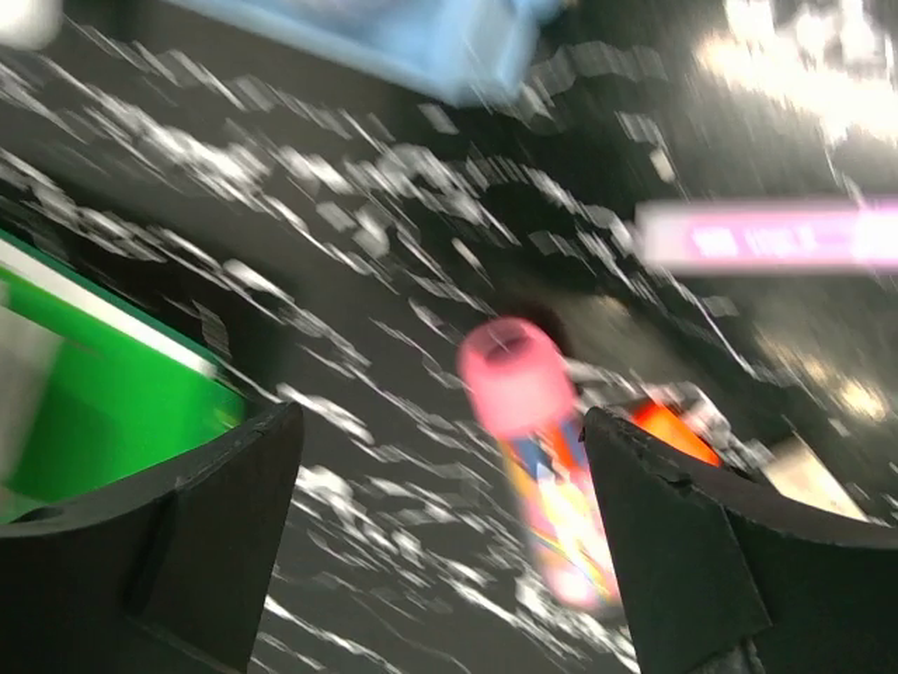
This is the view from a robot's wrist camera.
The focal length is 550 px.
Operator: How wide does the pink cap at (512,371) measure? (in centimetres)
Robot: 4.3
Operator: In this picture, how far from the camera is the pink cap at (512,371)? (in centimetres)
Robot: 22.4
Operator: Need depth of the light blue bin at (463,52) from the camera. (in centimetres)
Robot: 16.5
